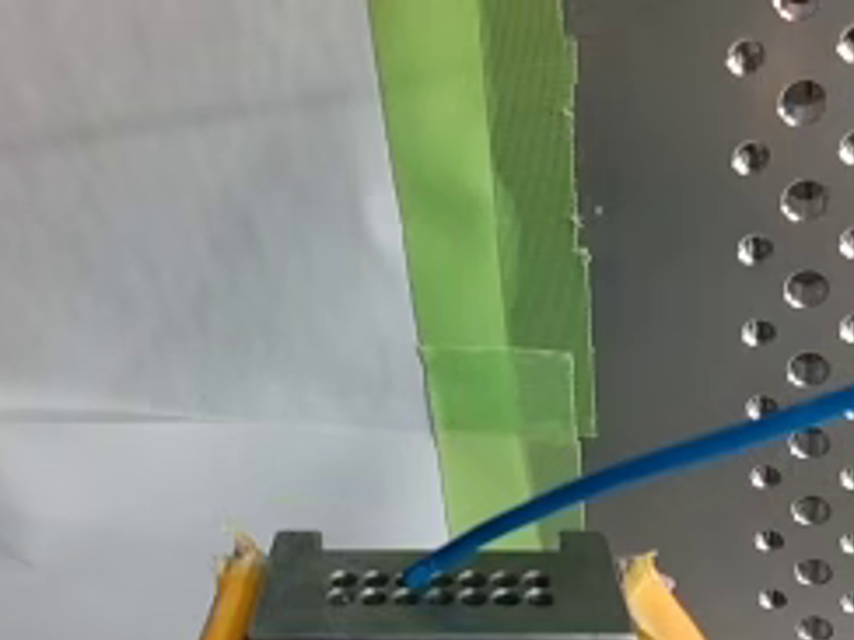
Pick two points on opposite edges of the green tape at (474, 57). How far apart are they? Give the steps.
Physical span: about 4.1 cm
Edges: (406, 267), (575, 243)
Span in pixels = sqrt((575 - 406)^2 + (267 - 243)^2) = 171 px
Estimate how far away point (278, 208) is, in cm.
26.0
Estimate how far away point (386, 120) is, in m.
0.234
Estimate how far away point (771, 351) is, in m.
0.239
